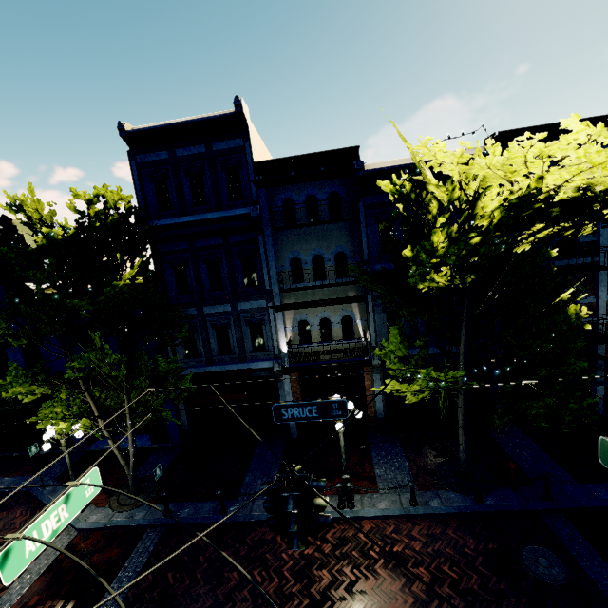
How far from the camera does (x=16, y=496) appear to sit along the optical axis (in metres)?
12.7

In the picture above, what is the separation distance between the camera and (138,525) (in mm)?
10242

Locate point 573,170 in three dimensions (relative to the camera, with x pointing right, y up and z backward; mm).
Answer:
(4430, 2195, -5000)

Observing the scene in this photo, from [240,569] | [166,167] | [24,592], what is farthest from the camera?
[166,167]

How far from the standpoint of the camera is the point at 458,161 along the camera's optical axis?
229 inches

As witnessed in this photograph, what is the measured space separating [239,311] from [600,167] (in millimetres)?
11883

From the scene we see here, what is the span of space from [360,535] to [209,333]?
31.6ft

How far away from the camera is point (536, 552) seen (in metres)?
7.94

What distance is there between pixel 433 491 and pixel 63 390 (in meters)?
12.6

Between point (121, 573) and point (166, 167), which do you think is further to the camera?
point (166, 167)

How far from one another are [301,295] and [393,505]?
836cm

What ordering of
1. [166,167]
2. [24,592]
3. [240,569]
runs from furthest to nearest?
[166,167], [24,592], [240,569]

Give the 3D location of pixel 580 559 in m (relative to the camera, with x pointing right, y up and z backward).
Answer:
(6.97, -6.42, -7.65)

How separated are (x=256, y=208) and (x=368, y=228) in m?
4.67

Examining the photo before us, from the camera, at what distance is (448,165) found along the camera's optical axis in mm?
6012

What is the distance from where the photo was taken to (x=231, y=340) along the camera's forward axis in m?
14.1

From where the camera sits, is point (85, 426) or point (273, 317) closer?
point (85, 426)

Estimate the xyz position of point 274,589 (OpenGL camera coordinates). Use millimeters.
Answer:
(-772, -7366, -7844)

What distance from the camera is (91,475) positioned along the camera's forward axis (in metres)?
5.44

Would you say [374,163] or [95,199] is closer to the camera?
[95,199]

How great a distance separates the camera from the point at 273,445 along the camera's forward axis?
1375cm

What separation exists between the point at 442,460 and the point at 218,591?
842 centimetres

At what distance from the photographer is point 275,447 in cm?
1352
